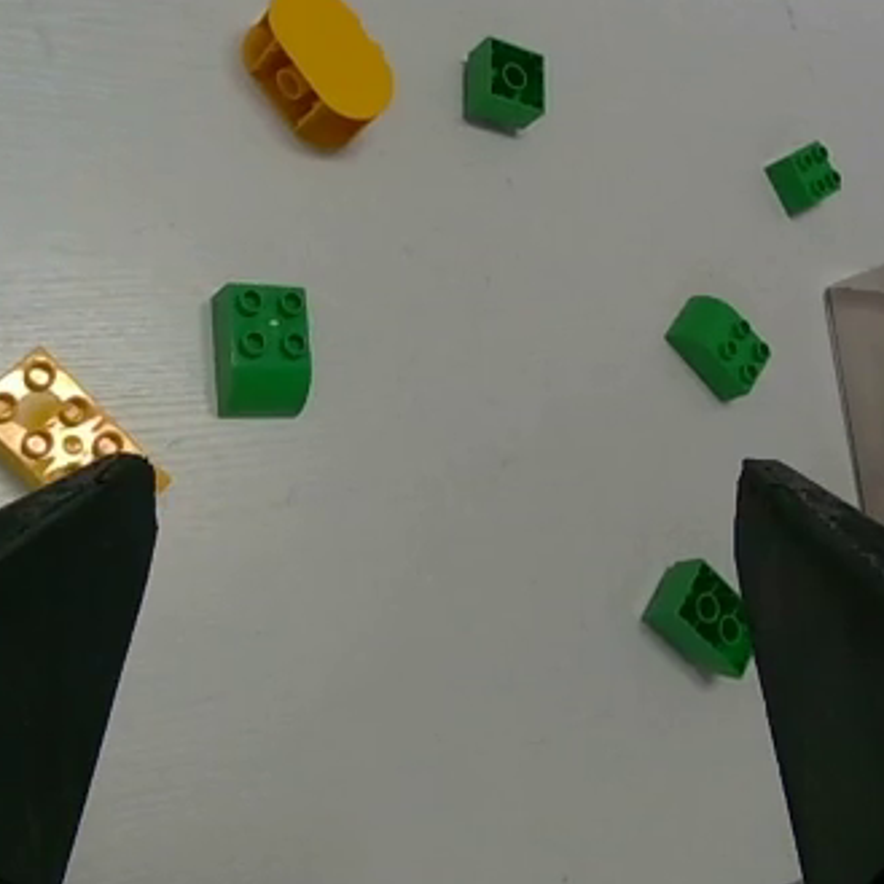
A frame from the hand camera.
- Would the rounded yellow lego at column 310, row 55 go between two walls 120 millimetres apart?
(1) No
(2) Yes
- (2)
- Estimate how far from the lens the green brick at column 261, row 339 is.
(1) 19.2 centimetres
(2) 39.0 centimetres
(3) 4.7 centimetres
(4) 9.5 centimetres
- (2)
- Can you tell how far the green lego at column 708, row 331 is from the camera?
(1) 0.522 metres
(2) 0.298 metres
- (1)
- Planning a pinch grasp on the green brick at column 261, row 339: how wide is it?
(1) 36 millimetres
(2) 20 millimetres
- (1)
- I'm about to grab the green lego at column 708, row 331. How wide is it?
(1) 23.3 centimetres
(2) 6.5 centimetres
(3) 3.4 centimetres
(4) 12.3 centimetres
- (3)
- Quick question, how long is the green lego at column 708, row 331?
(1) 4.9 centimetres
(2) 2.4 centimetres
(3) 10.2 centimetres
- (1)
